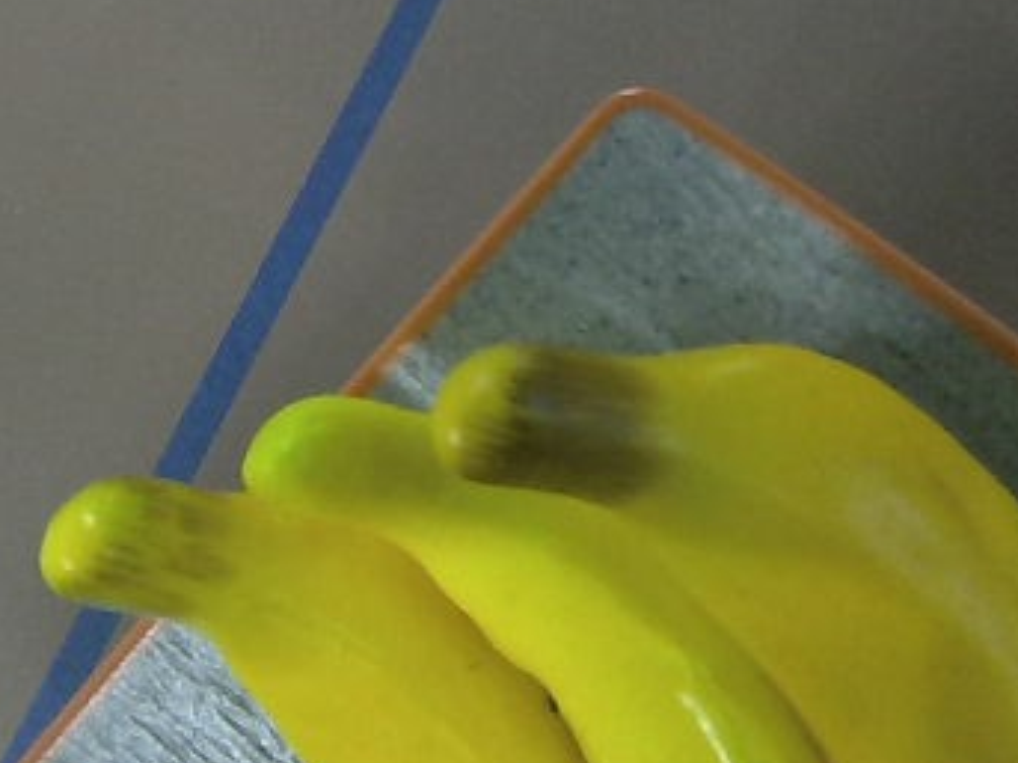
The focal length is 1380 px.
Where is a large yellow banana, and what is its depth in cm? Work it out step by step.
Position in the image: (443, 755)
Endpoints: (300, 756), (447, 600)
Apparent size = √((447 - 300)² + (756 - 600)²) = 214 px
Real size ≈ 3.0 cm
Depth = focal length × real size / apparent size = 1380 × 3.0 / 214 = 19.3 cm
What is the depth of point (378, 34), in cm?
32.7
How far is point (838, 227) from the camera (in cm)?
21.3
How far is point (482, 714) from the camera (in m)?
0.179
